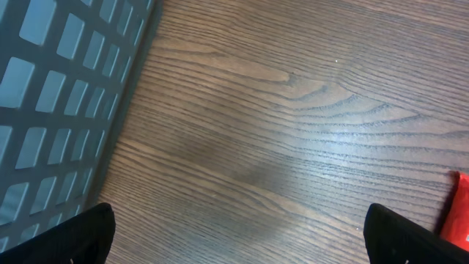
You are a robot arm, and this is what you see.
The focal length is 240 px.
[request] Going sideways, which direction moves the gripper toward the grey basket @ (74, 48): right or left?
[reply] left
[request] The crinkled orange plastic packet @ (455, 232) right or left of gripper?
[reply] right
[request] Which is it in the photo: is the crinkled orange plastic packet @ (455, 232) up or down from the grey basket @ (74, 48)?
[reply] down
